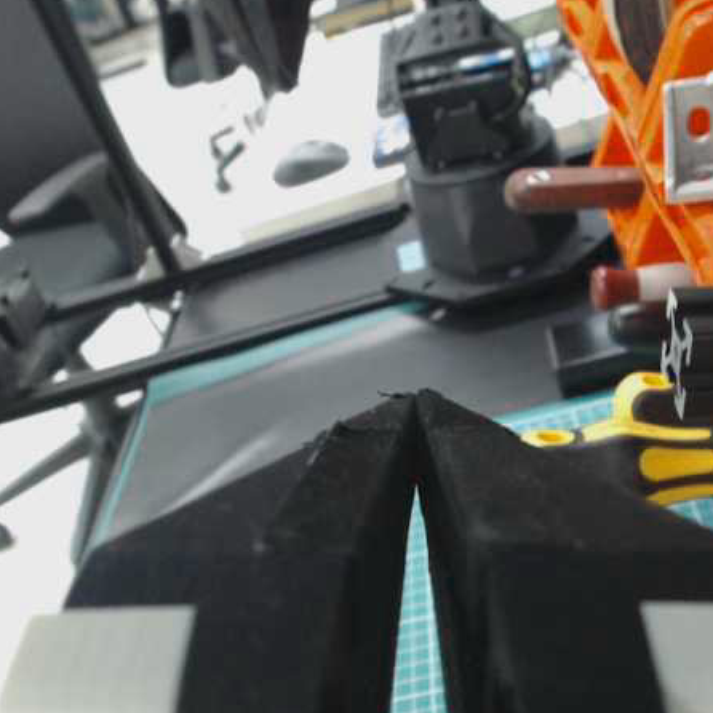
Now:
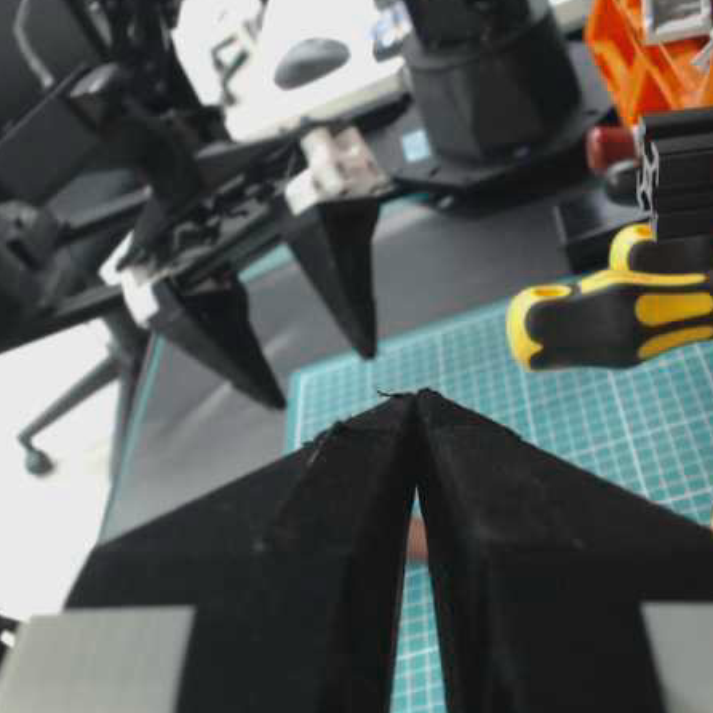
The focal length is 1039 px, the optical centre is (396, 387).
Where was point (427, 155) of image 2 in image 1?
[423, 267]
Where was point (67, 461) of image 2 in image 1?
[28, 538]
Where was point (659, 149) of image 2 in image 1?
[692, 328]
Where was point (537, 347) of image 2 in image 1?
hidden
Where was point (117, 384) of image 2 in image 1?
[86, 462]
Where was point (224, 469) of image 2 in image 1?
hidden
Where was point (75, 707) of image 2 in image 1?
on the gripper
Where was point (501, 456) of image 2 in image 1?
on the gripper
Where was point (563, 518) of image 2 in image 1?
on the gripper
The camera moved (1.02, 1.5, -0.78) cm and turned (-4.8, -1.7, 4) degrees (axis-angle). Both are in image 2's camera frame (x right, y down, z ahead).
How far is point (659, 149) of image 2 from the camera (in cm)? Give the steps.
In image 1: (692, 328)
Lens distortion: small
Without the rotation = (692, 328) rotated by (4.8, 1.7, -4) degrees = (721, 217)
Disparity in y = 217 - 149 = 68 px
Pixels from centre = 217 - 387 = -170 px
Depth = (focal length * move down - pixels from centre * move ahead) / disparity = (1039 * 1.5 - (-170) * (-0.78)) / 68 = (1558.5 - 132.6) / 68 = 1425.9 / 68 = 21.0 cm
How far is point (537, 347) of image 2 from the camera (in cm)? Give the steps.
In image 1: hidden, so can't triangulate
Depth ≈ 33.8 cm
